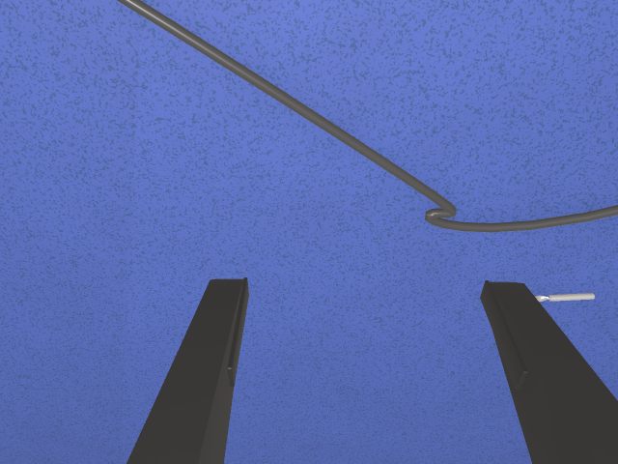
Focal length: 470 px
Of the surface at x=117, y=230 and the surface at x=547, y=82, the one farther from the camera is the surface at x=117, y=230.
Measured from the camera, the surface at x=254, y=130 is 265 millimeters away.
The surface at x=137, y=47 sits 238 millimeters from the camera.
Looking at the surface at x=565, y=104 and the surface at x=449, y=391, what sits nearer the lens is the surface at x=565, y=104.
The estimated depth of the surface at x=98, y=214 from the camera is 304 millimeters.
